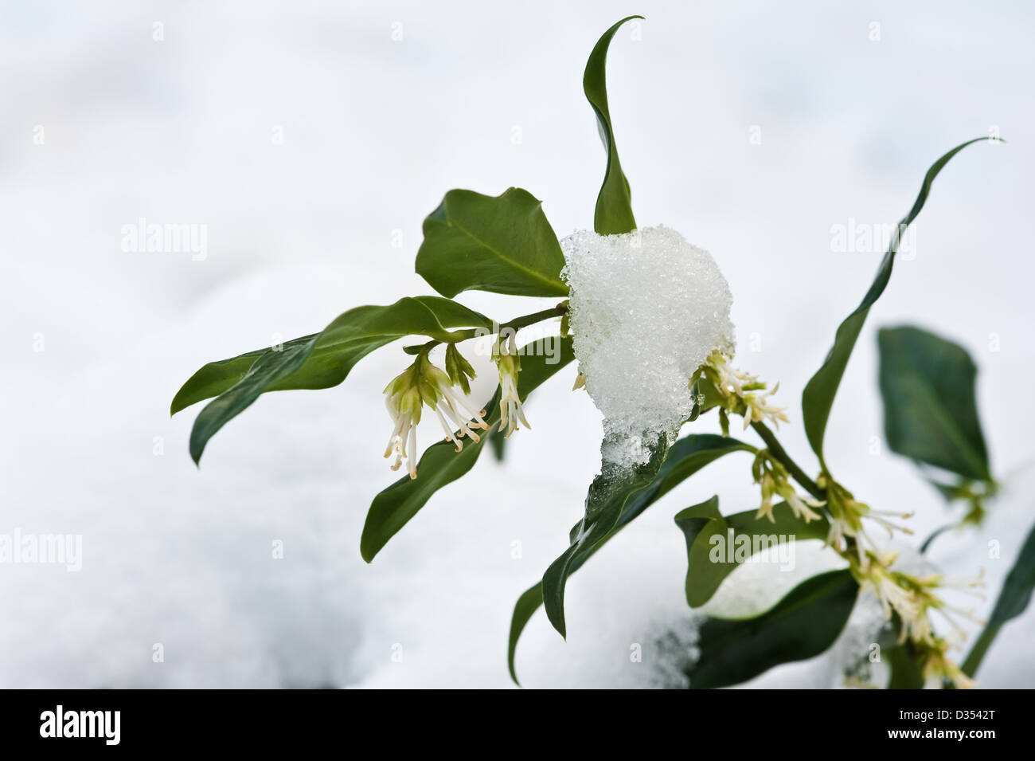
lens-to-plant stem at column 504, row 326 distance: 198mm
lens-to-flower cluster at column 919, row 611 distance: 252mm
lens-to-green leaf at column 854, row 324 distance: 230mm
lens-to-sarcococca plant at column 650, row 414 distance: 201mm
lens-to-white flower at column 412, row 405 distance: 202mm
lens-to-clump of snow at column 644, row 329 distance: 206mm
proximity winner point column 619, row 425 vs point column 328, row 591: point column 619, row 425
